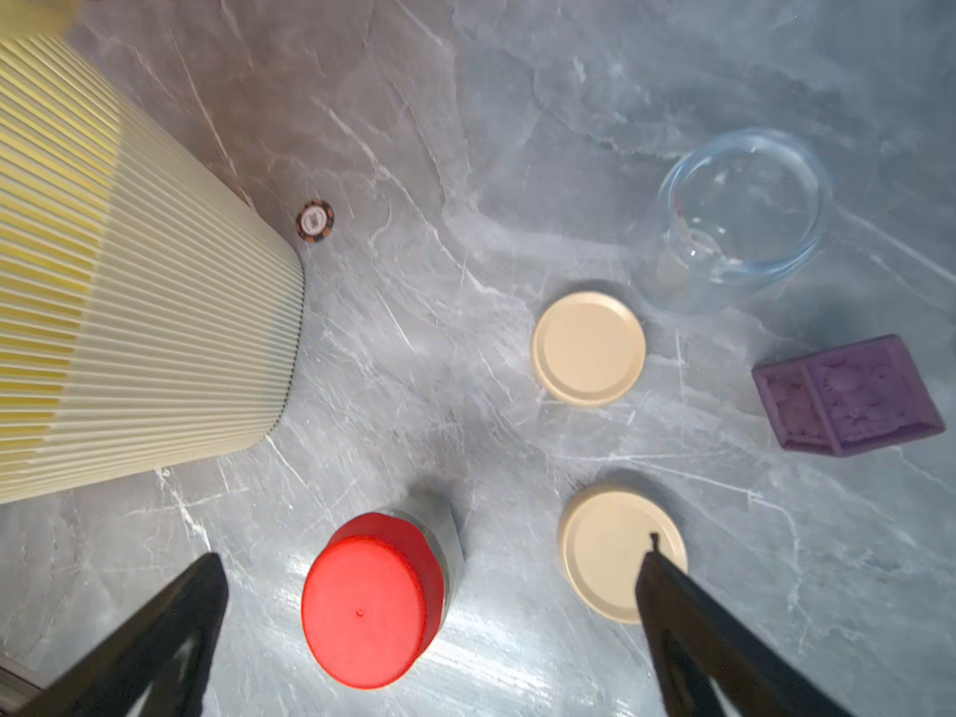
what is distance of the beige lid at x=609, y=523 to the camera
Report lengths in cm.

Roughly 28.8 cm from the viewpoint.

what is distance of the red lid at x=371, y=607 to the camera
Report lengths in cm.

Roughly 20.2 cm from the viewpoint.

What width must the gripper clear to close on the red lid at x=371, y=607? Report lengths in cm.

I'd estimate 6.7 cm.

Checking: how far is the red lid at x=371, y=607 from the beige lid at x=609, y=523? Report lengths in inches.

approx 6.9 in

